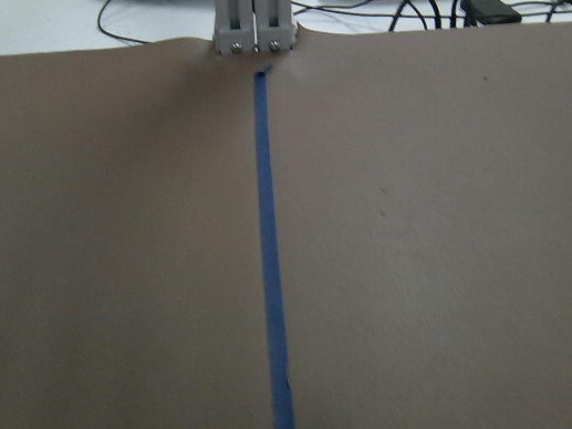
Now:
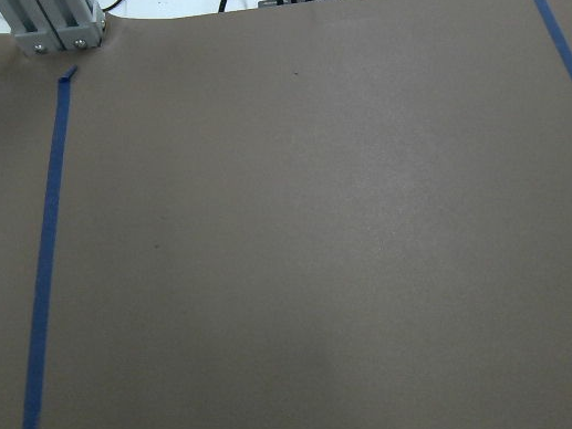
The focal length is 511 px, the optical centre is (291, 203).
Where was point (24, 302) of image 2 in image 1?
[252, 259]
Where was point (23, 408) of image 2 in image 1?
[268, 361]
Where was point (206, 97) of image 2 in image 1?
[401, 94]
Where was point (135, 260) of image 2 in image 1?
[362, 226]
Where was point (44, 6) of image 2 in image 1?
[258, 2]
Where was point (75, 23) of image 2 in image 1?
[277, 24]
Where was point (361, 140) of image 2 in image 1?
[568, 134]
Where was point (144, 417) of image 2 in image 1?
[407, 376]
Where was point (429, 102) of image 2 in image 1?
out of view
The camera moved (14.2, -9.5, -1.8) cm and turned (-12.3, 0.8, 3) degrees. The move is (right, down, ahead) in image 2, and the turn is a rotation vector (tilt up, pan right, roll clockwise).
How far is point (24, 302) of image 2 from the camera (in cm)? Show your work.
Match in image 1: (252, 259)
Lens distortion: small
With the camera's turn undone = (252, 259) rotated by (12.3, -0.8, -3) degrees = (245, 151)
Shift in x = 245 - 24 = 221 px
Pixels from centre = 245 - 291 = -46 px
Depth = (focal length × move right - pixels from centre × move ahead) / shift = (511 × 14.2 - (-46) × (-1.8)) / 221 = (7256.2 - 82.8) / 221 = 7173.4 / 221 = 32.5 cm
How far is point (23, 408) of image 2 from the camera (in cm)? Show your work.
Match in image 1: (268, 361)
Lens distortion: small
With the camera's turn undone = (268, 361) rotated by (12.3, -0.8, -3) degrees = (267, 248)
Shift in x = 267 - 23 = 244 px
Pixels from centre = 267 - 291 = -24 px
Depth = (focal length × move right - pixels from centre × move ahead) / shift = (511 × 14.2 - (-24) × (-1.8)) / 244 = (7256.2 - 43.2) / 244 = 7213 / 244 = 29.6 cm
